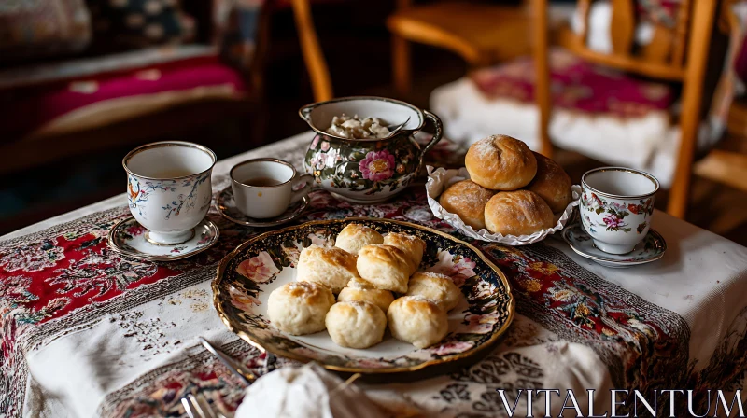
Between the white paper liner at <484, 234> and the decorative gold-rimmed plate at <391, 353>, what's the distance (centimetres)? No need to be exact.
22 centimetres
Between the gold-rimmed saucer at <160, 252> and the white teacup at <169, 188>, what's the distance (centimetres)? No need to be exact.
8 centimetres
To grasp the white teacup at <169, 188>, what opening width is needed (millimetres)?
112 millimetres
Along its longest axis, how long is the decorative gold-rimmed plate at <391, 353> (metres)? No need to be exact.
0.31 metres
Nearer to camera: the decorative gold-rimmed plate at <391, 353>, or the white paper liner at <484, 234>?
the decorative gold-rimmed plate
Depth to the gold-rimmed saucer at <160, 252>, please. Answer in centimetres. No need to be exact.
110 centimetres
